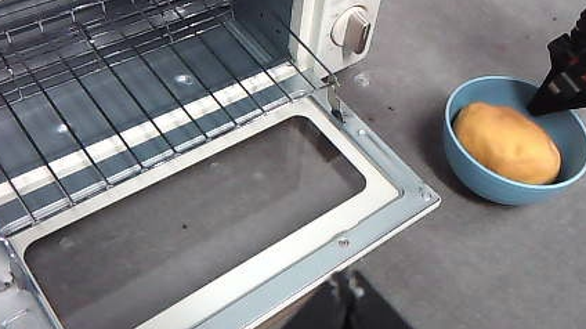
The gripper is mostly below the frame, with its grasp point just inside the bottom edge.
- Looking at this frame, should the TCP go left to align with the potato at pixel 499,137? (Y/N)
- N
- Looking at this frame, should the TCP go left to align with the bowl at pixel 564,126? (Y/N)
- N
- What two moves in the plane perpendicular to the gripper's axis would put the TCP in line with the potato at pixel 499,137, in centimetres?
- right: 12.0 centimetres and down: 8.2 centimetres
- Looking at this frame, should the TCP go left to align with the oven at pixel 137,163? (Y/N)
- Y
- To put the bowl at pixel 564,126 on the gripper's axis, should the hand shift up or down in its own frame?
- down
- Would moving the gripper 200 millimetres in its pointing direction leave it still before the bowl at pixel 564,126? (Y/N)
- Y
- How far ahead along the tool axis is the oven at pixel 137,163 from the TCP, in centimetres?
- 32.3 centimetres
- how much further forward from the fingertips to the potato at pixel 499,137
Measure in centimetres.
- 36.6 centimetres
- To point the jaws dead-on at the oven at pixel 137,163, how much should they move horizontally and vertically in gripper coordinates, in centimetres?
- left: 15.3 centimetres and down: 8.8 centimetres
